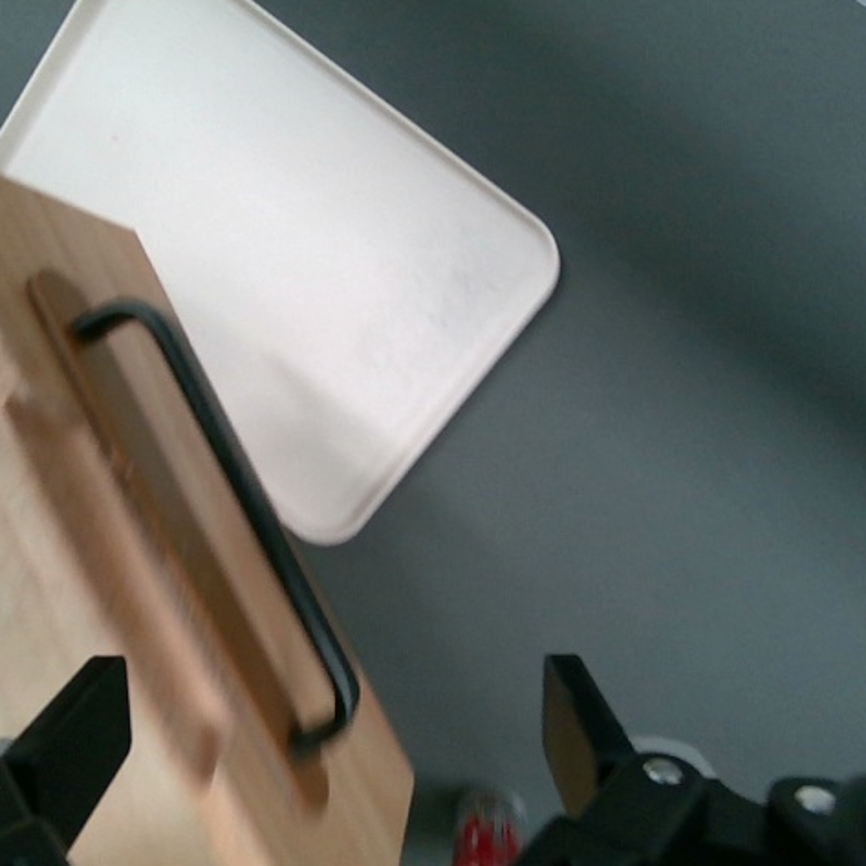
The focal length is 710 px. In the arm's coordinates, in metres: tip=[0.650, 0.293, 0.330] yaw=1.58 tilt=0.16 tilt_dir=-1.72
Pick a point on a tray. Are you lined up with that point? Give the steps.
Tray: at (310, 264)
Spot straight below the gripper: (437, 452)
Offset right in the image ≈ -0.086 m
Offset up in the image ≈ 0.132 m
Image right, in the arm's axes = (cos(yaw), sin(yaw)) = (cos(1.58), sin(1.58)) = (-0.009, 1.000)
Image up, in the arm's axes = (-sin(yaw), cos(yaw)) = (-1.000, -0.009)
Move = offset right × image right + offset up × image up = -0.086 × (-0.009, 1.000) + 0.132 × (-1.000, -0.009) = (-0.131, -0.087) m
Goal = tip + move = (0.650, 0.293) + (-0.131, -0.087) = (0.519, 0.206) m
Distance to move = √((-0.131)² + (-0.087)²) = 0.157 m
Lined up (within 0.02 m)? 0.157 ≥ 0.02, so no
